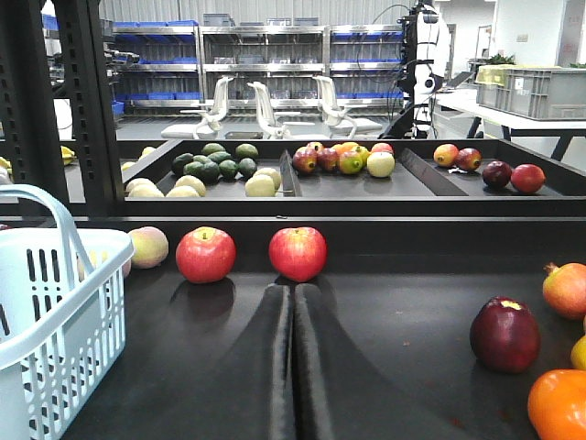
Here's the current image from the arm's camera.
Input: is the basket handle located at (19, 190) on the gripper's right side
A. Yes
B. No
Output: B
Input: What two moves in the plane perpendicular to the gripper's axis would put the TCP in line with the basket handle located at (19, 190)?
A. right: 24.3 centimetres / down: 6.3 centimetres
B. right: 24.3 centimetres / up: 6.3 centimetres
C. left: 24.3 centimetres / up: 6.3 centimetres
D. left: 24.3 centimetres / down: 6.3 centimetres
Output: D
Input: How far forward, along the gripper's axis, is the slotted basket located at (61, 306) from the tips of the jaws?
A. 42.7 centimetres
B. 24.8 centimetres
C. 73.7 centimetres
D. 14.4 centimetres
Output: B
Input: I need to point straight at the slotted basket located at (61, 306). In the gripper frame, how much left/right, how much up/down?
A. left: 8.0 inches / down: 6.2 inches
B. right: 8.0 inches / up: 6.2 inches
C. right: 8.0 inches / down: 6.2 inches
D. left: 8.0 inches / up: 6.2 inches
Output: A
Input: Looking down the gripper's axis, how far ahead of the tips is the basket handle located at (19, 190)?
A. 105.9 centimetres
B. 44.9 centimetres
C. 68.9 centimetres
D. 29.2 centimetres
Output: D
